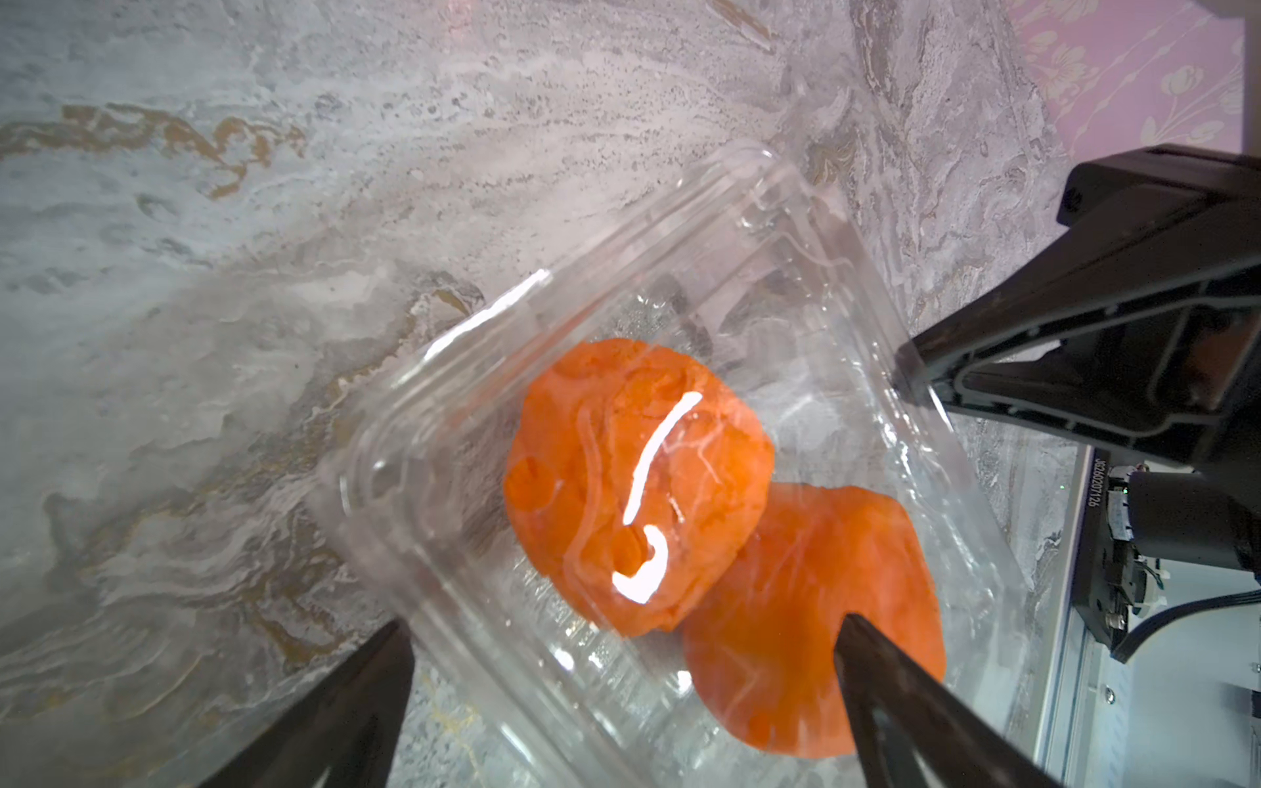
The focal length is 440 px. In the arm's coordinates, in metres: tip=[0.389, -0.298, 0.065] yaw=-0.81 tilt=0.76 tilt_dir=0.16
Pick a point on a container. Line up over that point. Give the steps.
Container: pixel (733, 274)
Going straight down, the gripper lands at: (548, 579)
Offset right in the picture ~ 0.081 m
Offset up in the picture ~ 0.110 m
Picture right, in the arm's axes = (cos(yaw), sin(yaw)) = (cos(-0.81), sin(-0.81)) = (0.689, -0.724)
Picture up, in the arm's axes = (-sin(yaw), cos(yaw)) = (0.724, 0.689)
Move = offset right * picture right + offset up * picture up = 0.081 * (0.689, -0.724) + 0.110 * (0.724, 0.689) = (0.135, 0.017) m
Goal = tip + move = (0.389, -0.298) + (0.135, 0.017) = (0.524, -0.281) m
Distance to move = sqrt(0.135**2 + 0.017**2) = 0.136 m
Lined up to begin with (within 0.02 m)? 0.136 >= 0.02, so no
